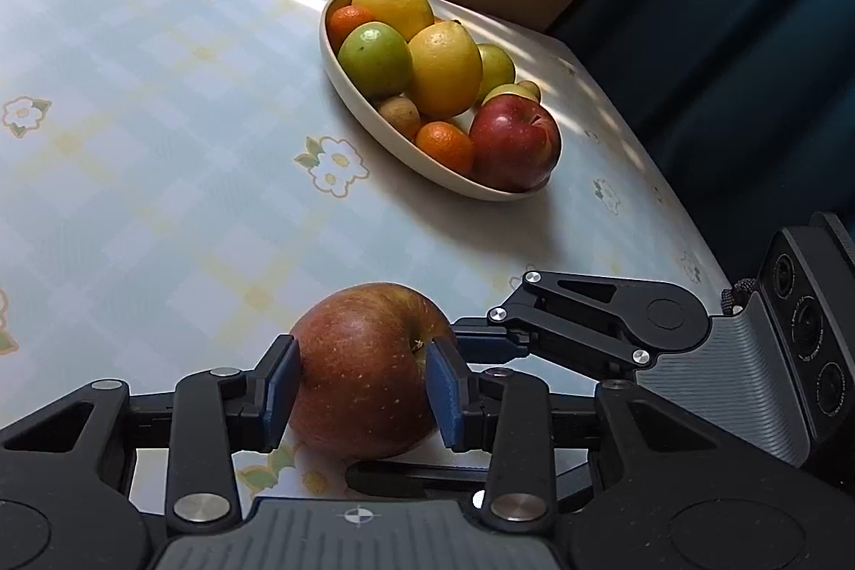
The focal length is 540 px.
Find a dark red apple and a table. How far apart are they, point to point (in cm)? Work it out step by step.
Dark red apple: at (366, 372), depth ≈ 14.9 cm
Table: at (46, 138), depth ≈ 20.1 cm
Gap across the image ≈ 15.7 cm
Depth gap = 20.1 - 14.9 = 5.2 cm
Straight-line distance = sqrt(gap across the image^2 + depth gap^2) = sqrt(15.7^2 + 5.2^2) = 16.5 cm
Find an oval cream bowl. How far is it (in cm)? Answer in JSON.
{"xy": [370, 116], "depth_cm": 29.3}
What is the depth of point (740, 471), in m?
0.057
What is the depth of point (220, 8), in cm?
32.1
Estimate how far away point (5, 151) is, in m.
0.186
